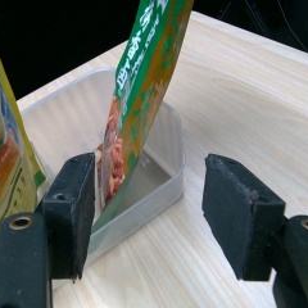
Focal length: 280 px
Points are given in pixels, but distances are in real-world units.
The distance of the spot at (237, 83) from the spot at (70, 17) is about 0.622m.
From the look of it, the spot at (211, 126) is 0.338m from the camera.
From the spot at (245, 113) to the spot at (75, 90) it is 0.199m.
The spot at (245, 113) lies at roughly 0.341m from the camera.
Measured from the camera, the closer of the spot at (75, 90) and the spot at (237, 83) is the spot at (75, 90).
From the lens, the spot at (71, 189) is about 0.076m away.
